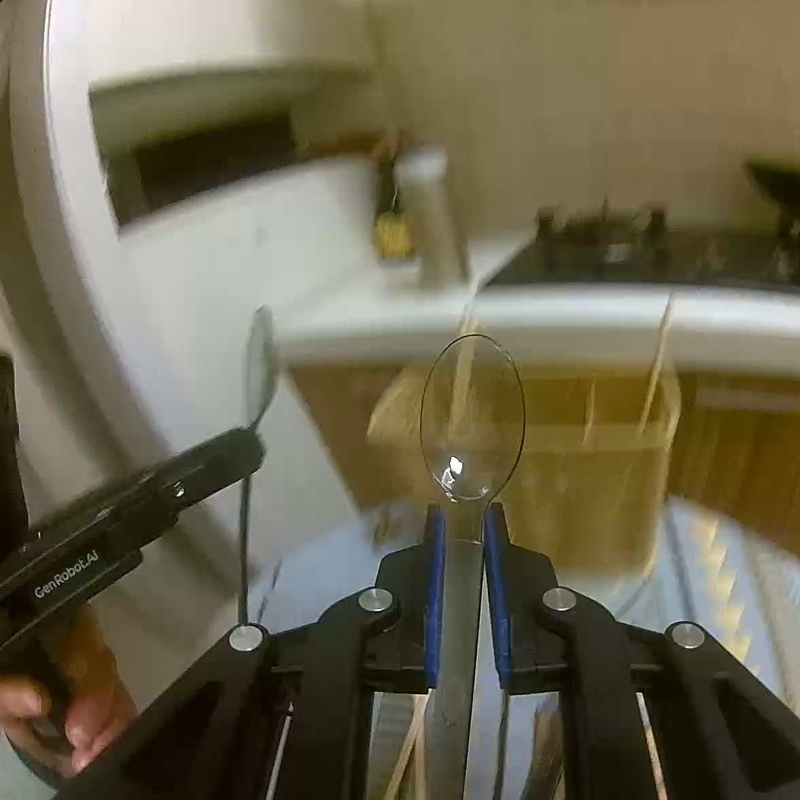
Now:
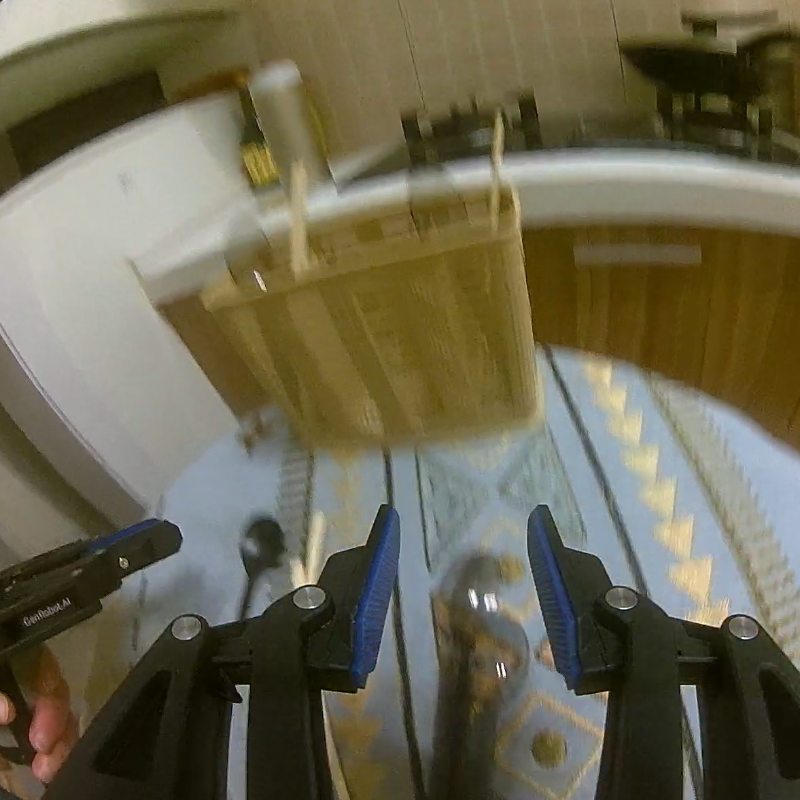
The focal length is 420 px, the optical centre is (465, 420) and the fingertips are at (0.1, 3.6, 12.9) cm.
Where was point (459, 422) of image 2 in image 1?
[584, 563]
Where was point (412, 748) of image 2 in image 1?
out of view
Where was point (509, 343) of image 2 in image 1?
[643, 517]
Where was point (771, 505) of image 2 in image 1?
out of view
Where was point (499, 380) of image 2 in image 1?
[628, 539]
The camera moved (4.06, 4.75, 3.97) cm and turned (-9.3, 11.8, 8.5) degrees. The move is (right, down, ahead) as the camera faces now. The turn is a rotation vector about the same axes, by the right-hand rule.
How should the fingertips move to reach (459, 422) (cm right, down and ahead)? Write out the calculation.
Same point in image 1: (584, 563)
Lens distortion: too large to triangulate
Depth ≈ 27.7 cm
Right of the camera = (x - centre x) * depth / focal length = (459 - 465) * 27.7 / 420 = -0.4 cm
Down from the camera = (y - centre y) * depth / focal length = (422 - 420) * 27.7 / 420 = 0.1 cm
From the fingertips = (right, down, depth) - fingertips = (-0.4, 0.1, 27.7) - (0.1, 3.6, 12.9) = (-0.5, -3.5, 14.8) cm
If I closed now, would that point be between the fingertips? no
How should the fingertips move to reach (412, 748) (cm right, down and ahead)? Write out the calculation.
Same point in image 1: out of view, so can't triangulate
Depth ≈ 16.1 cm
Right of the camera ≈ -2.7 cm
Down from the camera ≈ 16.5 cm
From the fingertips = (right, down, depth) - fingertips = (-2.7, 16.5, 16.1) - (0.1, 3.6, 12.9) = (-2.8, 12.9, 3.2) cm
If I closed now, would that point be between the fingertips? no
